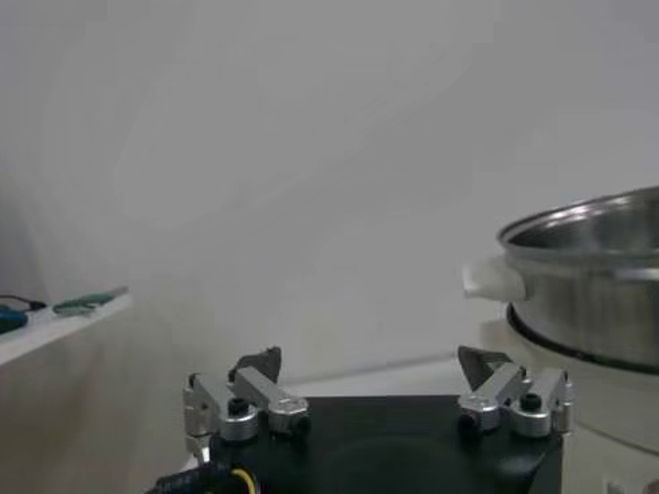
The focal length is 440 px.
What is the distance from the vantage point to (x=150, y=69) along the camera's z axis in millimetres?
689

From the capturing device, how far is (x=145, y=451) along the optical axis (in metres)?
0.791

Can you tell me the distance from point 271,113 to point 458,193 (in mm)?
302

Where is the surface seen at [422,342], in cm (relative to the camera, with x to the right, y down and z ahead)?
(14.5, 15.0, 68.4)

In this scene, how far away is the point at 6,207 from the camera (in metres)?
0.764

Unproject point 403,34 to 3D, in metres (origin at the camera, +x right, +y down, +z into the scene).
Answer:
(0.104, -0.300, 0.619)

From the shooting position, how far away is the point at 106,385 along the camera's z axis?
783 millimetres

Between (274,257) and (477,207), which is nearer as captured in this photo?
(477,207)

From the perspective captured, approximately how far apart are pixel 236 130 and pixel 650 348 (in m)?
0.594

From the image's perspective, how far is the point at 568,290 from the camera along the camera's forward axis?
0.918 ft

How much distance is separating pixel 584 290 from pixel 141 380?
728 millimetres

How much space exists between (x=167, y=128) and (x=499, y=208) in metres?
0.522

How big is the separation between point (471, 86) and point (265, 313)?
463 mm

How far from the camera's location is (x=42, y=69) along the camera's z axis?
2.357ft

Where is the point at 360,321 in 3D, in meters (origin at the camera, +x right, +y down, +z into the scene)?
(0.049, 0.117, 0.694)

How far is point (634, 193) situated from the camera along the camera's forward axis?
431mm

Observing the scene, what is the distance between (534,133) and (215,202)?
0.486m

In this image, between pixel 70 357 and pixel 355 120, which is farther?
pixel 70 357

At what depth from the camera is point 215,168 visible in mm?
695

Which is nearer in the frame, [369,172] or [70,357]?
[369,172]

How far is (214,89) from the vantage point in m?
0.677

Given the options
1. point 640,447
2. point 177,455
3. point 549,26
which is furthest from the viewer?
point 177,455

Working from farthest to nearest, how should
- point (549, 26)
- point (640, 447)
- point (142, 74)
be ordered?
1. point (142, 74)
2. point (549, 26)
3. point (640, 447)
